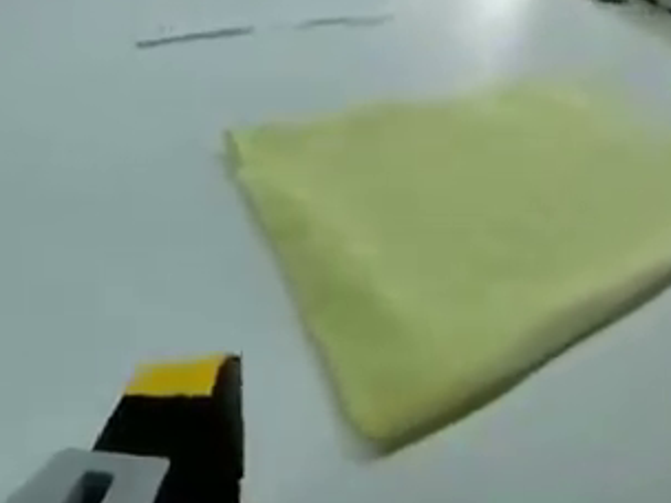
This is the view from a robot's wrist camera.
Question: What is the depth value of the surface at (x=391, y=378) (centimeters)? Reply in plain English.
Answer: The z-distance from the camera to the surface at (x=391, y=378) is 19.7 cm.

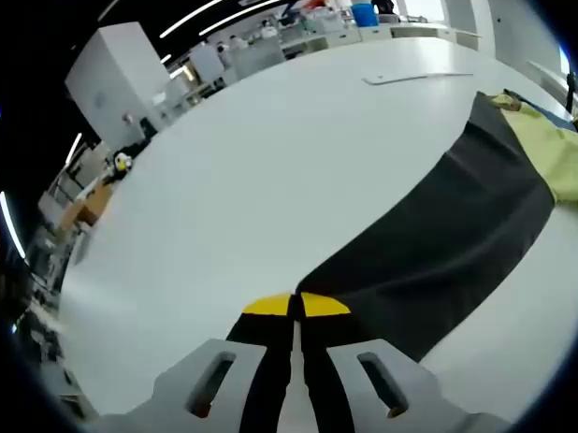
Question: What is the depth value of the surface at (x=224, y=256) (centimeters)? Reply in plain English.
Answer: The z-distance from the camera to the surface at (x=224, y=256) is 17.0 cm.

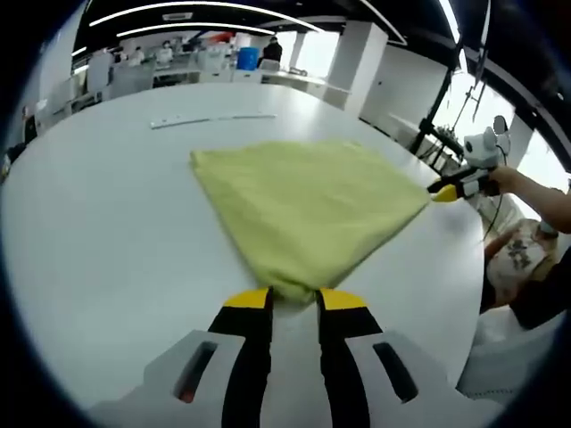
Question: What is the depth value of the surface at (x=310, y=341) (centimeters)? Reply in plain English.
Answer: The z-distance from the camera to the surface at (x=310, y=341) is 10.3 cm.

